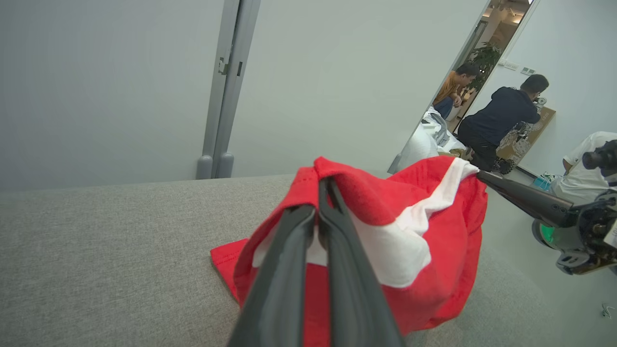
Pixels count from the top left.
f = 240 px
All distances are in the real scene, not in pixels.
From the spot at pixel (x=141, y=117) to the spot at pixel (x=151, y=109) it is 1.0 inches.
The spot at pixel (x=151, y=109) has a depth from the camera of 19.4 inches.
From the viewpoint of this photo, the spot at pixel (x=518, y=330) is 11.5 inches away.
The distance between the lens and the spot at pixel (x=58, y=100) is 14.6 inches.
